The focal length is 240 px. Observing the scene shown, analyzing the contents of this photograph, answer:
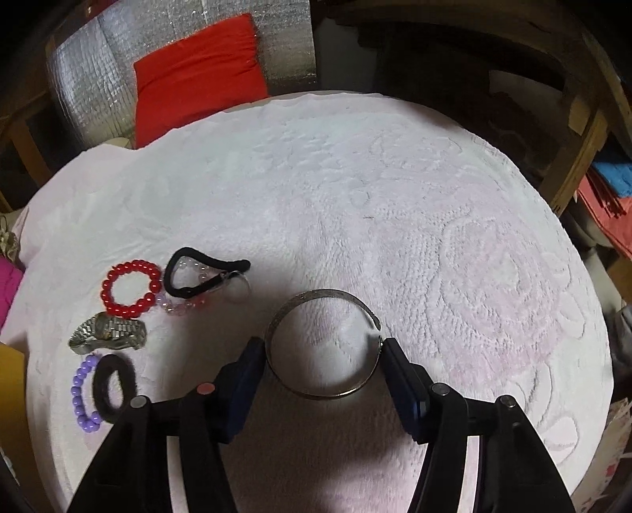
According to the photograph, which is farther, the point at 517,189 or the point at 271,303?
the point at 517,189

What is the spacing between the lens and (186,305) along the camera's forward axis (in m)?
0.145

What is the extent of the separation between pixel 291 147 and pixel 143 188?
0.201m

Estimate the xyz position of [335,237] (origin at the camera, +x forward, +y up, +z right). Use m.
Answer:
(0.170, 0.029, 0.011)

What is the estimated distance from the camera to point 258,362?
0.334 feet

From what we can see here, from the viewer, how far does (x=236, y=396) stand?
7.5cm

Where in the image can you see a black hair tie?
(115, 382)

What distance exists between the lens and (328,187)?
0.651 ft

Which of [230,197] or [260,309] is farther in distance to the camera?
[230,197]

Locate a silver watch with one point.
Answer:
(108, 332)

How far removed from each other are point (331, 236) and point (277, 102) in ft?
1.073

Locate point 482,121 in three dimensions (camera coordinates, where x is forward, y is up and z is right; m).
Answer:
(0.403, 0.385, 0.401)

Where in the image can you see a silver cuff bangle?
(322, 343)

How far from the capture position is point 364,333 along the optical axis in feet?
0.432

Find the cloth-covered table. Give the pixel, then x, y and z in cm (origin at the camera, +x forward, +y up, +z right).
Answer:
(395, 197), at (18.8, 6.7, 6.3)

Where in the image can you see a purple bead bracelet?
(83, 395)

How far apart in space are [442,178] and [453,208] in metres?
0.042

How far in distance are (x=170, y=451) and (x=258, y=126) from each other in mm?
367

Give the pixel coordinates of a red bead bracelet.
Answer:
(131, 289)

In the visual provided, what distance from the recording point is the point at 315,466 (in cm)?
9.6

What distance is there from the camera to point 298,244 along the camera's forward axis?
168 mm

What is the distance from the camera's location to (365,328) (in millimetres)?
133

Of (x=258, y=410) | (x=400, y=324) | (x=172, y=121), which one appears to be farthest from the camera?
(x=172, y=121)
